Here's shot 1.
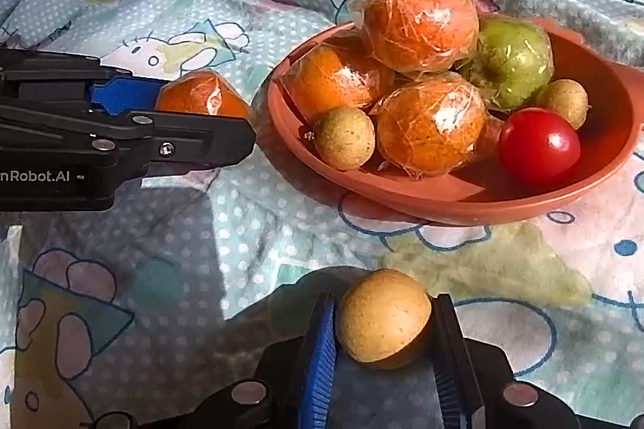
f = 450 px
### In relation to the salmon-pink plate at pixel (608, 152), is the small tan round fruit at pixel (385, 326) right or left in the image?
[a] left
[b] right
[a] left

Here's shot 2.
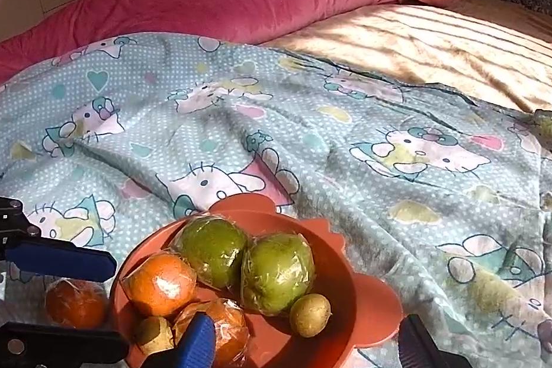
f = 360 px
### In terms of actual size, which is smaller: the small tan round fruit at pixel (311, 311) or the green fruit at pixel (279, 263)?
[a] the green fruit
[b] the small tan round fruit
[b] the small tan round fruit

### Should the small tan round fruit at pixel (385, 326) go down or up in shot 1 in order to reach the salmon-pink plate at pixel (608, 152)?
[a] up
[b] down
[a] up

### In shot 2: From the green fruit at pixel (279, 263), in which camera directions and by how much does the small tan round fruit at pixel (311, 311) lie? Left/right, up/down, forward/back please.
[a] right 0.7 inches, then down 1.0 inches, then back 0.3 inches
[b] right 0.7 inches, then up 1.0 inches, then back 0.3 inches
[a] right 0.7 inches, then down 1.0 inches, then back 0.3 inches

